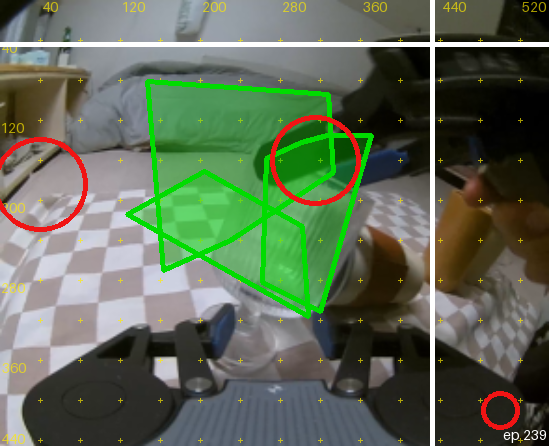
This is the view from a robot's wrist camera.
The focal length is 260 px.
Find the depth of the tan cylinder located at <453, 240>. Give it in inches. 10.0 inches
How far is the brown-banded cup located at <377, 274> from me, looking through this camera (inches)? 7.6 inches
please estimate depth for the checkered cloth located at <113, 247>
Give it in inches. 9.0 inches
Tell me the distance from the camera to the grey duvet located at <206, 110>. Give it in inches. 32.5 inches
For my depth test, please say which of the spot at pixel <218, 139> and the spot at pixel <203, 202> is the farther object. the spot at pixel <218, 139>
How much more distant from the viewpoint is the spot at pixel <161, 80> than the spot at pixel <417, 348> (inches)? 28.1 inches
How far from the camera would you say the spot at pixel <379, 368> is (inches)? 6.9 inches
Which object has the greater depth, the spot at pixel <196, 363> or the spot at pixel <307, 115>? the spot at pixel <307, 115>
